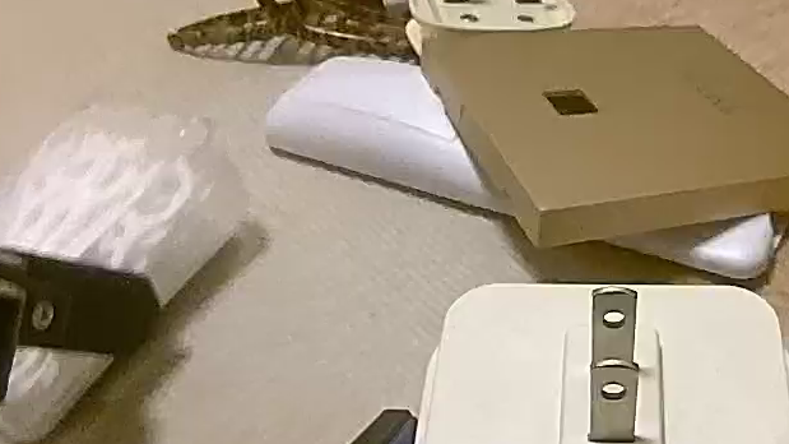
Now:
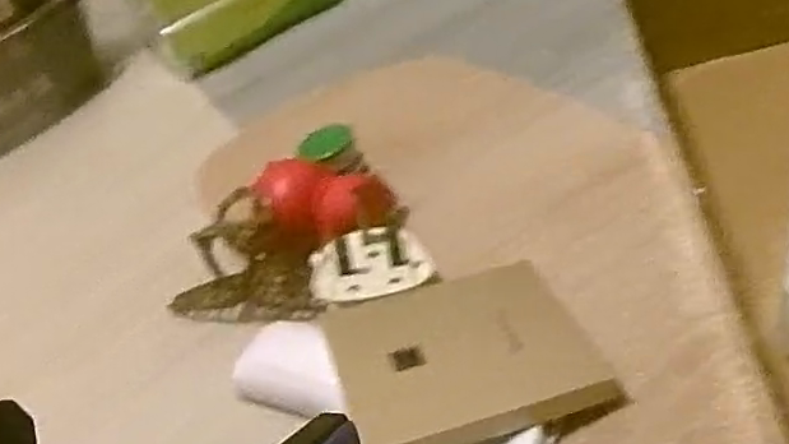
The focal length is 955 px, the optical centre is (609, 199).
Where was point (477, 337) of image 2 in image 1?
[663, 91]
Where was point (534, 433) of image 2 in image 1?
[760, 224]
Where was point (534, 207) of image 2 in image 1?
out of view
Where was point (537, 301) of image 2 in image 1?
[732, 67]
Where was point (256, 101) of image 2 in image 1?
out of view
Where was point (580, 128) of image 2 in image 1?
out of view
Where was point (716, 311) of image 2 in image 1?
out of view
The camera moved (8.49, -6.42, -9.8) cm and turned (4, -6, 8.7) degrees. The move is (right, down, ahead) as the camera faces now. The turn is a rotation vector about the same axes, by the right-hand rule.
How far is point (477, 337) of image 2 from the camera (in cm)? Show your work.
Same point in image 1: (663, 91)
Lens distortion: small
Without the rotation = (663, 91) rotated by (-4, 6, -8.7) degrees = (751, 143)
Parallax in x = 751 − 477 = 274 px
Pixels from centre = 751 − 609 = 142 px
Depth = (focal length × move right − pixels from centre × move ahead) / parallax = (955 × 8.49 − 142 × (-9.8)) / 274 = (8107.95 − (-1391.6)) / 274 = 9499.55 / 274 = 34.7 cm
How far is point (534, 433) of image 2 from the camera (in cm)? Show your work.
Same point in image 1: (760, 224)
Lens distortion: small
Without the rotation = (760, 224) rotated by (-4, 6, -8.7) degrees = (872, 261)
Parallax in x = 872 − 534 = 338 px
Pixels from centre = 872 − 609 = 263 px
Depth = (focal length × move right − pixels from centre × move ahead) / parallax = (955 × 8.49 − 263 × (-9.8)) / 338 = (8107.95 − (-2577.4)) / 338 = 10685.35 / 338 = 31.6 cm
